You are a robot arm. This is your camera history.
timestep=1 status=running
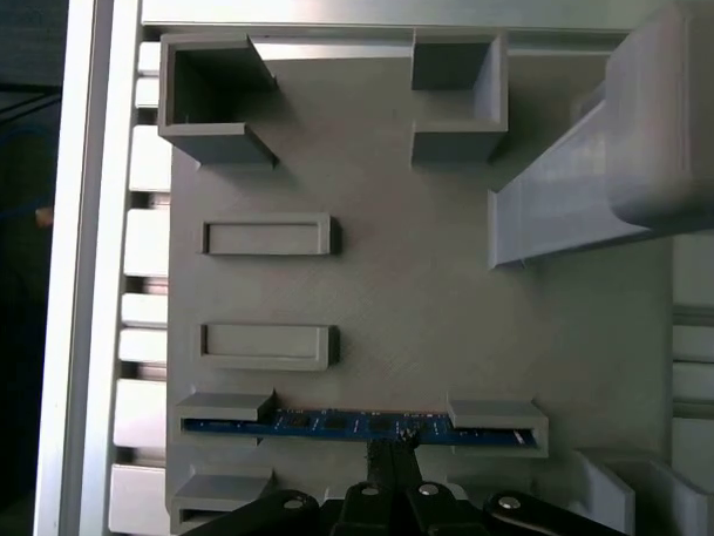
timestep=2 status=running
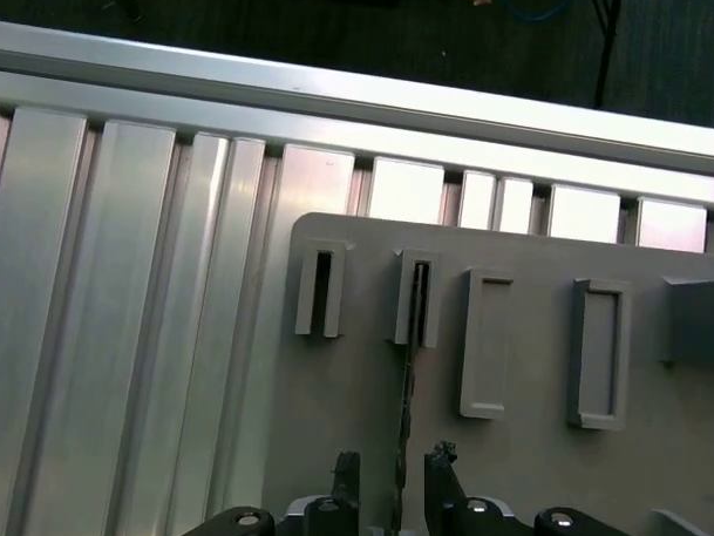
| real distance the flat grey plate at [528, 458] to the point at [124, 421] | 167 mm |
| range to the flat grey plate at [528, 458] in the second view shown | 186 mm |
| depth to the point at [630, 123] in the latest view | 206 mm |
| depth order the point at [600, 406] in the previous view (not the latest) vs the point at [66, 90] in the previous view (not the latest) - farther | the point at [66, 90] in the previous view (not the latest) |
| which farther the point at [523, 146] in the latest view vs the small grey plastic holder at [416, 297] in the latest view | the point at [523, 146] in the latest view |
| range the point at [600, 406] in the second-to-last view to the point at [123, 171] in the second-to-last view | 237 mm |
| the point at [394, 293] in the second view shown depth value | 191 mm |
